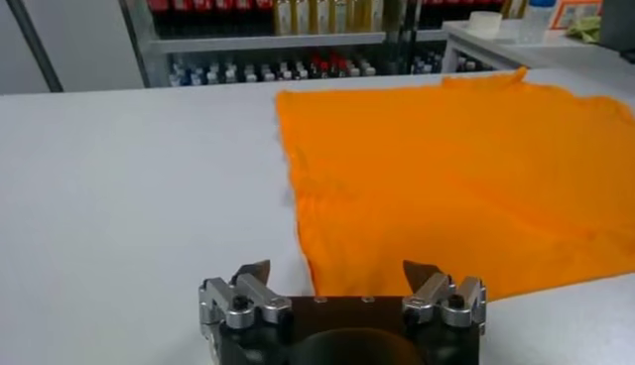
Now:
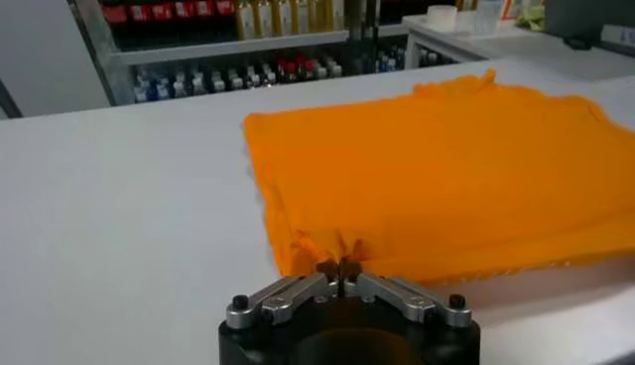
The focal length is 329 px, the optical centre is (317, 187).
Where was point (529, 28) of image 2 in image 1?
[581, 39]
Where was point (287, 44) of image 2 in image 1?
[322, 42]
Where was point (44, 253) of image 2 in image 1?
[62, 222]
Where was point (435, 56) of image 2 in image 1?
[474, 64]
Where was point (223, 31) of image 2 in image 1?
[260, 25]
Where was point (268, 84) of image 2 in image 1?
[299, 79]
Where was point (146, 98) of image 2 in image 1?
[179, 85]
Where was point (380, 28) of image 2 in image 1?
[418, 32]
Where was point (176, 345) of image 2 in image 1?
[178, 329]
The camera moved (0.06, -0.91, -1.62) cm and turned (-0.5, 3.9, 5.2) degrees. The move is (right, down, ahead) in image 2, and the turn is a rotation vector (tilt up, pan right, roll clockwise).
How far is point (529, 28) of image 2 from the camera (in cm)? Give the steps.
Match in image 1: (581, 39)
Lens distortion: small
Corrected for the turn = (581, 39) rotated by (0.5, -3.9, -5.2) degrees = (533, 21)
Parallax in y = 21 - 28 = -7 px, too small to triangulate
Estimated depth ≈ 100.9 cm
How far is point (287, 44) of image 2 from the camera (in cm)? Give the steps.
Match in image 1: (322, 42)
Lens distortion: small
Corrected for the turn = (322, 42) rotated by (0.5, -3.9, -5.2) degrees = (286, 39)
Parallax in y = 39 - 44 = -5 px, too small to triangulate
Estimated depth ≈ 125.9 cm
